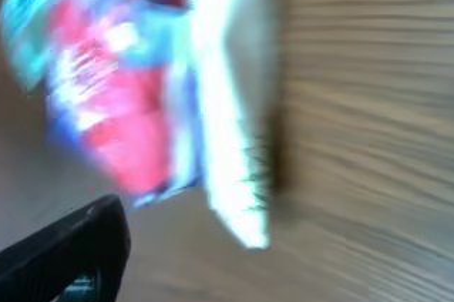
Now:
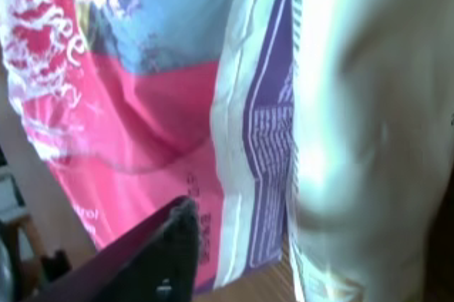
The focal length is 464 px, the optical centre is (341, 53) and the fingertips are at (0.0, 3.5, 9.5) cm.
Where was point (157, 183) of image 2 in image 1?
[154, 118]
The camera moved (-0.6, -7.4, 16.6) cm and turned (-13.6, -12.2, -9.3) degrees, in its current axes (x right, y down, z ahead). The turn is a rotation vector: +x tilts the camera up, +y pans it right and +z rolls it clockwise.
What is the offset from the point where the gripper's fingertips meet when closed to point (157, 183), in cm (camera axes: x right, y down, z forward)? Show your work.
In image 1: (154, 118)
Lens distortion: small
With the camera's turn undone = (154, 118) rotated by (13.6, 12.2, 9.3) degrees = (262, -15)
Disparity in y = -15 − 183 = -198 px
Pixels from centre = -15 − 53 = -68 px
Depth = (focal length × move down − pixels from centre × move ahead) / disparity = (464 × (-7.4) − (-68) × 16.6) / (-198) = (-3433.6 − (-1128.8)) / (-198) = -2304.8 / (-198) = 11.6 cm
Right of the camera = (x − centre x) × depth / focal length = (157 − 341) × 11.6 / 464 = -4.6 cm
Down from the camera = (y − centre y) × depth / focal length = (183 − 53) × 11.6 / 464 = 3.2 cm
Offset = (right, down, depth) − fingertips = (-4.6, 3.2, 11.6) − (0.0, 3.5, 9.5) = (-4.6, -0.3, 2.1) cm
Between the fingers? no
